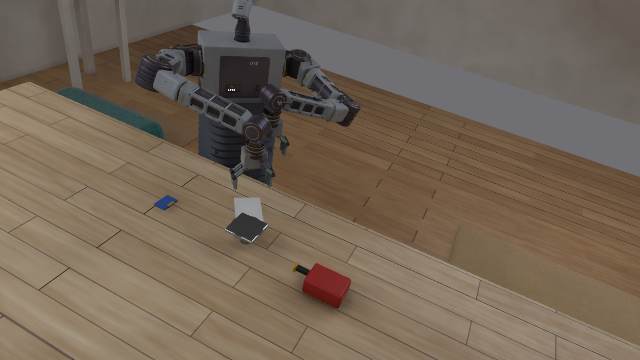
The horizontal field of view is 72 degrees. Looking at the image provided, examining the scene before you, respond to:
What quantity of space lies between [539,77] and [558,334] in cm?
481.4

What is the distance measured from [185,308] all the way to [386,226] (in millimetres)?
1881

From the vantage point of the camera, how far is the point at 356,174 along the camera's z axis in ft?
11.141

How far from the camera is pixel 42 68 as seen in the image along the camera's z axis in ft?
12.844

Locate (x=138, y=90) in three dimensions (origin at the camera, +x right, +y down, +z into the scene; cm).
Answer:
(-160.9, -79.3, 390.4)

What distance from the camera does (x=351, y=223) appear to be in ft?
5.540

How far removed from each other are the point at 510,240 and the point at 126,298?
259.1cm

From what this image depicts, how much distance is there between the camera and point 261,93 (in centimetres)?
152.1

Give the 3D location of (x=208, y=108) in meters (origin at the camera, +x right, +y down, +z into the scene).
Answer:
(-0.362, -0.232, 1.429)

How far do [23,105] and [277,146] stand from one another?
6.062ft

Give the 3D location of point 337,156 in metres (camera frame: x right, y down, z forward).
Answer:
(0.141, -0.190, 3.561)

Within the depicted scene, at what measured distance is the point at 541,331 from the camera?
4.633 feet

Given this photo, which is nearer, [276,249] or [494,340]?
[494,340]

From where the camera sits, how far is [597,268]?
2959 mm

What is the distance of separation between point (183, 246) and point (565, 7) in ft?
17.266

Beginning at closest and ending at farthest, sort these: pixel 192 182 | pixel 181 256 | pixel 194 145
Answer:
pixel 181 256 < pixel 192 182 < pixel 194 145

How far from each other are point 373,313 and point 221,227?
0.601m

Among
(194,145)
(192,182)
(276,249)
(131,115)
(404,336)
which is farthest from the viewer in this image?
(194,145)

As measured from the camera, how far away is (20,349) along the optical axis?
3.583 ft

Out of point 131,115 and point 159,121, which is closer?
point 131,115

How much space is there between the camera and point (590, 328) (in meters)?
1.457

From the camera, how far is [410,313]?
1384 mm
